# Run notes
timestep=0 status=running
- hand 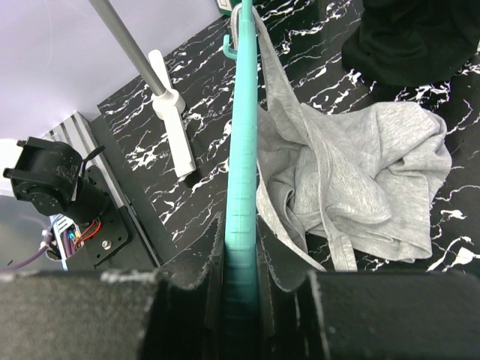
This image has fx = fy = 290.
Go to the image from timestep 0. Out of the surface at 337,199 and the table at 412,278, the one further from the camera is the surface at 337,199.
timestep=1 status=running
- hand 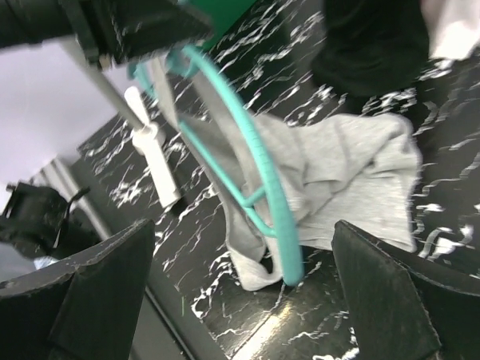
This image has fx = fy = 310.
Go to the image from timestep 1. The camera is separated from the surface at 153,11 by 0.237 meters.
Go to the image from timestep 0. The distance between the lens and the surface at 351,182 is 0.291 meters.
